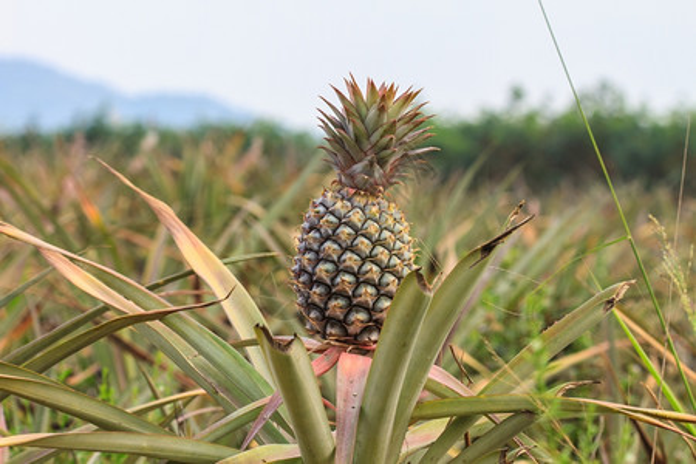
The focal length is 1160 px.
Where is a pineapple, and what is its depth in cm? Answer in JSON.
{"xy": [358, 215], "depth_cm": 117.0}
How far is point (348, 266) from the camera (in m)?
1.162
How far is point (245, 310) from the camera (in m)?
1.147
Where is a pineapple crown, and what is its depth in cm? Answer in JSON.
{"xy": [373, 135], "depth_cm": 117.6}
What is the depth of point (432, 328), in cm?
102.2
